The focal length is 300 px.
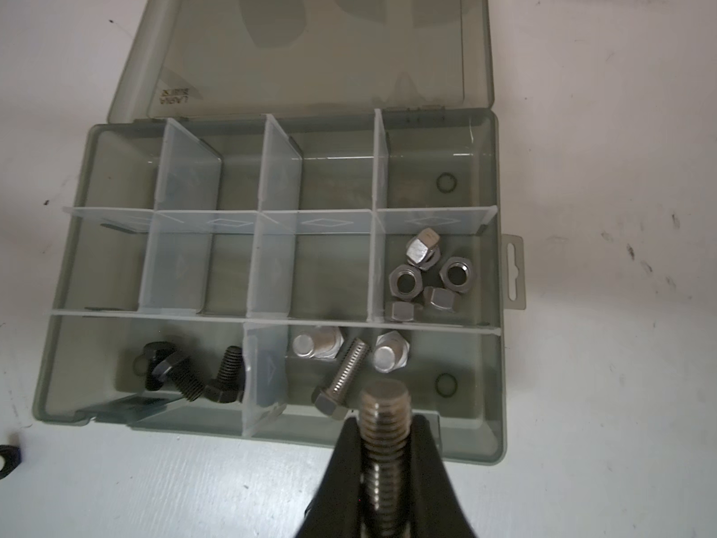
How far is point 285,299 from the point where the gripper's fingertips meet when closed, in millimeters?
147

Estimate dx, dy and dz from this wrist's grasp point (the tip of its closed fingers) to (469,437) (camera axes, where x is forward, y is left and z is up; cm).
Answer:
(8.9, -6.2, -4.8)

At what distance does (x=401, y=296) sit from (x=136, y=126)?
230 mm

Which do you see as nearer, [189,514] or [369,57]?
[189,514]

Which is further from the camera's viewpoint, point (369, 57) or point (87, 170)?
point (369, 57)

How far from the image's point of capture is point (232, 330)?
24.4 cm

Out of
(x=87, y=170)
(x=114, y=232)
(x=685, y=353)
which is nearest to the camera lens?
(x=685, y=353)

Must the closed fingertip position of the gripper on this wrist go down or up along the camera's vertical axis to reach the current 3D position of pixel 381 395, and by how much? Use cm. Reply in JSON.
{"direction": "up", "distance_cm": 1.9}

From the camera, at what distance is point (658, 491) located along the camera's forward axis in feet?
0.58

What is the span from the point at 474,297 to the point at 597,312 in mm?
84

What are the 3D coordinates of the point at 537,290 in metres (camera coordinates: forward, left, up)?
(0.207, -0.129, -0.014)

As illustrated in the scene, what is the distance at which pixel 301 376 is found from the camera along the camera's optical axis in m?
0.23

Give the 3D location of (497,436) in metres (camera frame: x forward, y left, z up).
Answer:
(0.167, -0.080, -0.089)

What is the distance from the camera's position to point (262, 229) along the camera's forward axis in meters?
0.19

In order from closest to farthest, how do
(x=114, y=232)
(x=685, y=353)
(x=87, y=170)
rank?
(x=685, y=353), (x=87, y=170), (x=114, y=232)

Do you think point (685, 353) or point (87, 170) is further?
point (87, 170)

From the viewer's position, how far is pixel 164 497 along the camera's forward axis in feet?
0.77

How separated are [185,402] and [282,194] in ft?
0.54

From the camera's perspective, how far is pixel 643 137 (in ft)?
0.68

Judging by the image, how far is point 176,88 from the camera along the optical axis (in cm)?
29.1

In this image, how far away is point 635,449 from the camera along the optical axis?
0.595ft

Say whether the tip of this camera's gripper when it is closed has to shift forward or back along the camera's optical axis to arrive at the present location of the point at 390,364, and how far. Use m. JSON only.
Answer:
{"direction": "forward", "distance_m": 0.101}

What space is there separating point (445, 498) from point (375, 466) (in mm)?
21

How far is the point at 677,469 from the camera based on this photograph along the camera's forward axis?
0.576ft

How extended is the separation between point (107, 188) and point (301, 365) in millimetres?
189

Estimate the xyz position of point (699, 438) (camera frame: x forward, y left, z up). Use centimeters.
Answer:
(17.5, -21.7, -10.1)

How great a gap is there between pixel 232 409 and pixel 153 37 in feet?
1.09
